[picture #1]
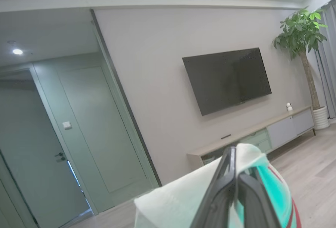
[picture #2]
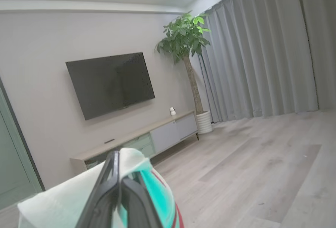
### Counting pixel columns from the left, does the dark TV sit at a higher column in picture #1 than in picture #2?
yes

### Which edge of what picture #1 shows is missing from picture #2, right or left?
left

